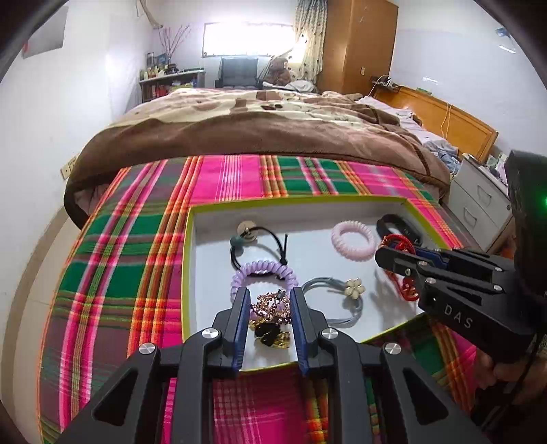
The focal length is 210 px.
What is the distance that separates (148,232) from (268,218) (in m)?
0.14

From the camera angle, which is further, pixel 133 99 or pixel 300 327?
pixel 133 99

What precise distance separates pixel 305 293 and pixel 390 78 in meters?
2.40

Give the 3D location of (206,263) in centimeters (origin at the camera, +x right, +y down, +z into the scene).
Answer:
(-5.9, 2.3, 18.5)

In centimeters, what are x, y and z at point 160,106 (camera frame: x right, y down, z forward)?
(-51.0, -61.5, 73.1)

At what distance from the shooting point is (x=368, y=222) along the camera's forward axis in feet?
0.80

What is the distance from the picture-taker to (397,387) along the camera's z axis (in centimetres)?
4.5

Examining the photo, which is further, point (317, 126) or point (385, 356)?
point (317, 126)

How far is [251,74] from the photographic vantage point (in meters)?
1.99

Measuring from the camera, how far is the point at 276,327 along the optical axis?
0.442 ft

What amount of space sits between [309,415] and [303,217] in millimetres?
190

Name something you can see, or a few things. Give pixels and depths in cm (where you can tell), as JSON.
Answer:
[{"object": "gold rhinestone chain", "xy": [270, 307]}, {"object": "lilac coil band", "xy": [262, 273]}, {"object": "yellow-green tray", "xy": [187, 260], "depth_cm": 15.4}, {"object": "plaid cloth", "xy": [120, 246], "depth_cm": 18.7}]

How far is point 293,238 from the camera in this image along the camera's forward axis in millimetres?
216

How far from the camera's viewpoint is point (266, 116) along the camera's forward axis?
73.6 centimetres

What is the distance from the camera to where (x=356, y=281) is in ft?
0.53

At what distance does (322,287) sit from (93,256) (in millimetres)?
241

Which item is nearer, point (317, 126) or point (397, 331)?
point (397, 331)

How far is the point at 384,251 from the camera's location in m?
0.16
